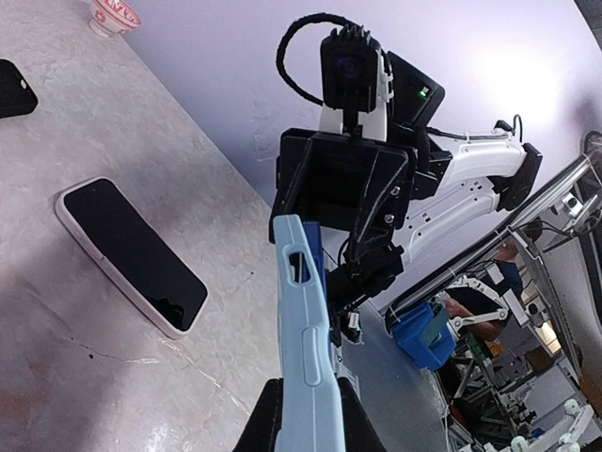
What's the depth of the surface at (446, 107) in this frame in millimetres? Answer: 631
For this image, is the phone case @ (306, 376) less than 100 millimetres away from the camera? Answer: Yes
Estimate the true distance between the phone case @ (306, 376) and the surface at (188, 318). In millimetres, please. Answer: 215
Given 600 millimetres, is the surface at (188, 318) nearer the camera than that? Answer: Yes
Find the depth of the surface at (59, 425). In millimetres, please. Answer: 122
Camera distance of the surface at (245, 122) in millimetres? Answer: 662
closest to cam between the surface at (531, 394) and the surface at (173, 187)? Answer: surface at (173, 187)
